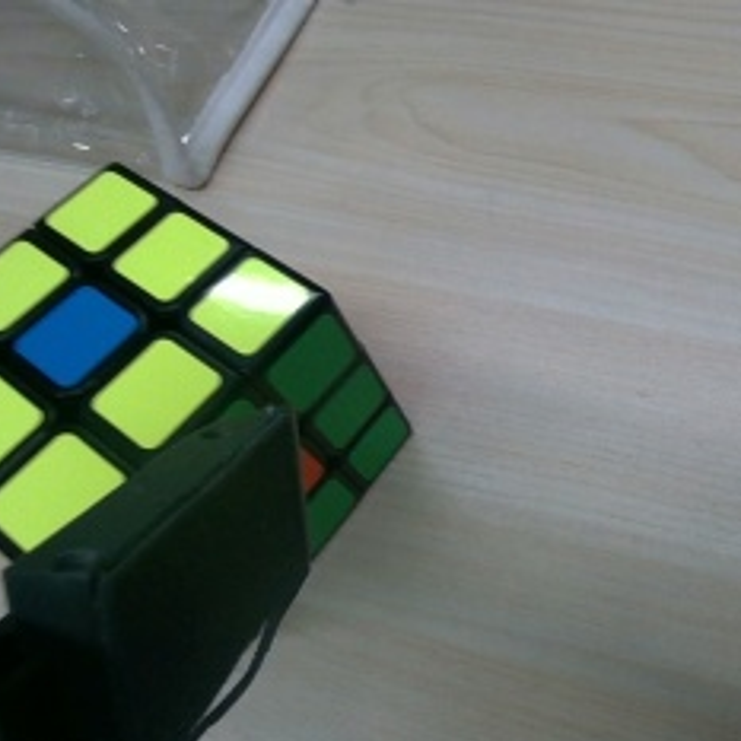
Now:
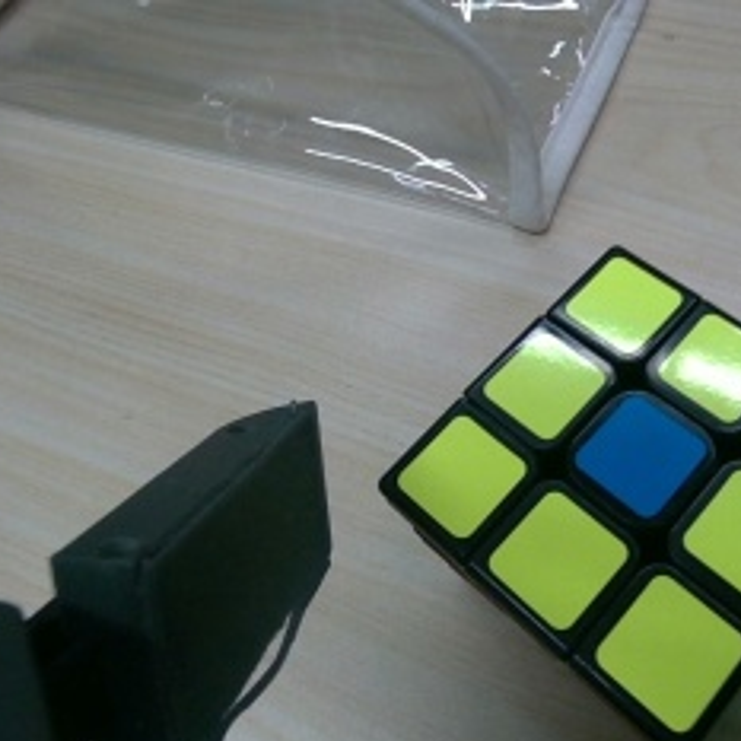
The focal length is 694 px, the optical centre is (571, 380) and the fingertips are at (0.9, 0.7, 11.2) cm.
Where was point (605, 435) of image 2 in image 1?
[49, 322]
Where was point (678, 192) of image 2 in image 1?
[334, 141]
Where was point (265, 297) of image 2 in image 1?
out of view
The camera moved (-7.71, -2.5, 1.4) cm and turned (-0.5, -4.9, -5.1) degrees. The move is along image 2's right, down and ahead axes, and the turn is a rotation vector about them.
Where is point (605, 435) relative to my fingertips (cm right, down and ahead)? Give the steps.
Same point in image 1: (49, 322)
Lens distortion: small
Corrected for the turn = (49, 322) rotated by (0.5, 4.9, 5.1) degrees = (143, 278)
Shift in x = 143 - 605 = -462 px
Pixels from centre = 143 - 571 = -428 px
Depth = (focal length * move right - pixels from centre * move ahead) / shift = (694 * (-7.71) - (-428) * 1.4) / (-462) = (-5350.74 - (-599.2)) / (-462) = -4751.54 / (-462) = 10.3 cm
Right of the camera = (x - centre x) * depth / focal length = (605 - 571) * 10.3 / 694 = 0.5 cm
Down from the camera = (y - centre y) * depth / focal length = (435 - 380) * 10.3 / 694 = 0.8 cm
From the fingertips = (right, down, depth) - fingertips = (0.5, 0.8, 10.3) - (0.9, 0.7, 11.2) = (-0.4, 0.1, -0.9) cm
Between the fingers? yes
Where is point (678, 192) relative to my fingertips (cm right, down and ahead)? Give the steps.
Same point in image 1: (334, 141)
Lens distortion: small
Corrected for the turn = (334, 141) rotated by (0.5, 4.9, 5.1) degrees = (420, 123)
Shift in x = 420 - 678 = -258 px
Pixels from centre = 420 - 571 = -151 px
Depth = (focal length * move right - pixels from centre * move ahead) / shift = (694 * (-7.71) - (-151) * 1.4) / (-258) = (-5350.74 - (-211.4)) / (-258) = -5139.34 / (-258) = 19.9 cm
Right of the camera = (x - centre x) * depth / focal length = (678 - 571) * 19.9 / 694 = 3.1 cm
Down from the camera = (y - centre y) * depth / focal length = (192 - 380) * 19.9 / 694 = -5.4 cm
From the fingertips = (right, down, depth) - fingertips = (3.1, -5.4, 19.9) - (0.9, 0.7, 11.2) = (2.2, -6.1, 8.7) cm
Between the fingers? no
